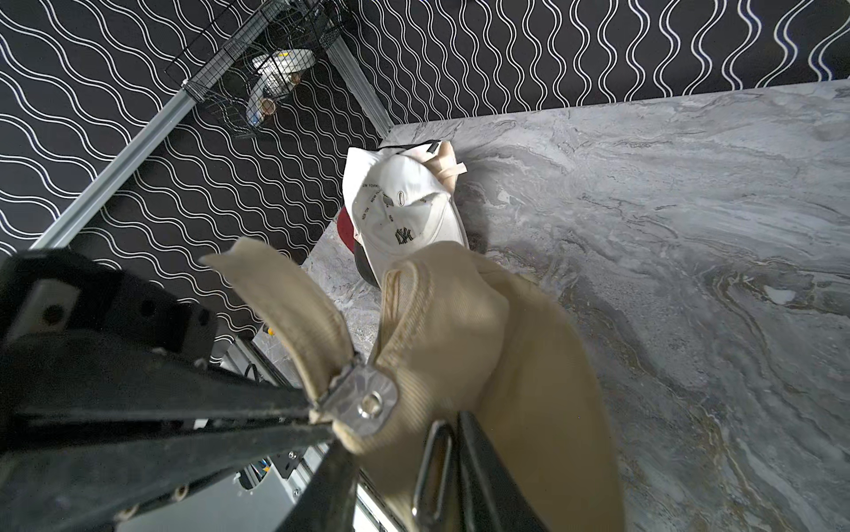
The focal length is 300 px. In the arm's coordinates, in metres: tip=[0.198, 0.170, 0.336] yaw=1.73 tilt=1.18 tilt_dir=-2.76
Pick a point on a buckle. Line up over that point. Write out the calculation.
Buckle: at (364, 401)
Where the gripper would land: (413, 429)
Offset right in the image ≈ -0.010 m
Offset up in the image ≈ 0.007 m
Image right, in the arm's axes = (cos(yaw), sin(yaw)) = (cos(1.73), sin(1.73)) = (-0.159, 0.987)
Image up, in the arm's axes = (-sin(yaw), cos(yaw)) = (-0.987, -0.159)
Move = offset right · image right + offset up · image up = -0.010 · (-0.159, 0.987) + 0.007 · (-0.987, -0.159) = (-0.005, -0.011) m
New position = tip + move = (0.198, 0.170) + (-0.005, -0.011) = (0.193, 0.159) m
Length of the move = √((-0.005)² + (-0.011)²) = 0.012 m
Already lined up (within 0.02 m)? 0.012 < 0.02, so yes
